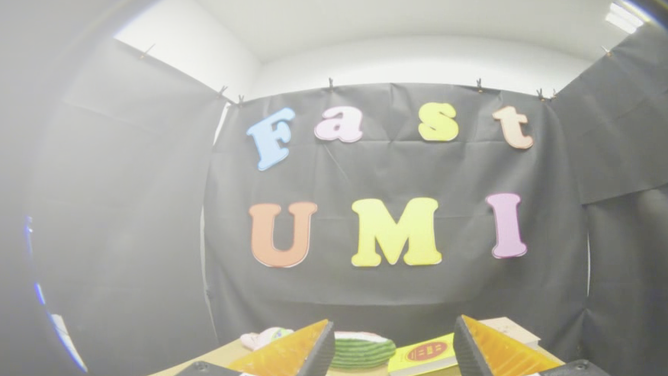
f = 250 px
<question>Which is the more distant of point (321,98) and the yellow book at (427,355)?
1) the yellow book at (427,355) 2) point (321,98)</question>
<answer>2</answer>
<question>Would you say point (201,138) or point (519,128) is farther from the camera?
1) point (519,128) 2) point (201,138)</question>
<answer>2</answer>
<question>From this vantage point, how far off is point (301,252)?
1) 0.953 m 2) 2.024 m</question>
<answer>1</answer>
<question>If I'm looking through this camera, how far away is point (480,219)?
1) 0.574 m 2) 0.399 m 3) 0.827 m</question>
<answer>3</answer>
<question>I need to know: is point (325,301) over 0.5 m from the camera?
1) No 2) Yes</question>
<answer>2</answer>
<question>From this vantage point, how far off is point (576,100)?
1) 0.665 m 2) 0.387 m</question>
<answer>1</answer>
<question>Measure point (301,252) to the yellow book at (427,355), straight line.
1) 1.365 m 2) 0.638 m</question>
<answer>2</answer>
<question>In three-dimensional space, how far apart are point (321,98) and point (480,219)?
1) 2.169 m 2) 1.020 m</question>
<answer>2</answer>
